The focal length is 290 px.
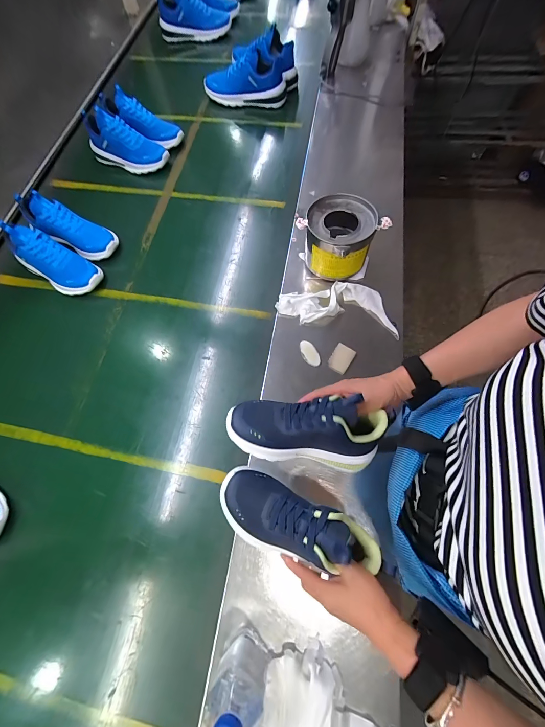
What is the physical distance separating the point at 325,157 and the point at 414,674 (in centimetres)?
144.9

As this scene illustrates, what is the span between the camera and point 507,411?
0.260 metres

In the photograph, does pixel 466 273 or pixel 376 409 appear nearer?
pixel 376 409

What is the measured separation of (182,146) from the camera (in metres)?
0.893

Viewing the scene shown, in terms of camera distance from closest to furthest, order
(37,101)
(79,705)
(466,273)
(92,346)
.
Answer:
(79,705)
(92,346)
(37,101)
(466,273)

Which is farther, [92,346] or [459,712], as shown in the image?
[92,346]

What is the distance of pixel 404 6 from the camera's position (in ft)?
3.440

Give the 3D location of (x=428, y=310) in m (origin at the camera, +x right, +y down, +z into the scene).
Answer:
(0.712, -0.241, 1.341)

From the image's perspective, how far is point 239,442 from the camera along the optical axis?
1.249ft

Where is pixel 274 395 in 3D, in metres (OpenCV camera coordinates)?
(0.003, 0.063, 0.570)

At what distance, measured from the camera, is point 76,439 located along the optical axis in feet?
1.882

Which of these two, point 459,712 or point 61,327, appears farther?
point 61,327

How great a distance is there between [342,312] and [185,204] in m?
0.535

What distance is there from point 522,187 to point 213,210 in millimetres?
1673

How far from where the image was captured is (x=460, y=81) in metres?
1.211

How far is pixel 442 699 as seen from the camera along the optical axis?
10.19 inches

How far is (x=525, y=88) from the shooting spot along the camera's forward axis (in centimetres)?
120.8

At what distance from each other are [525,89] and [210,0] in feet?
4.263

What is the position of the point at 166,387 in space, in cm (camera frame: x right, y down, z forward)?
(-21.8, 5.0, 60.5)

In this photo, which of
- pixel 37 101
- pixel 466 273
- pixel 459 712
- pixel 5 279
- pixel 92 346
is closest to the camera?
pixel 459 712

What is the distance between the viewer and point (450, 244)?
1558mm

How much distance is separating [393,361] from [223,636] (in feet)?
1.738

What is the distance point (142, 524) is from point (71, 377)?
1.093 ft
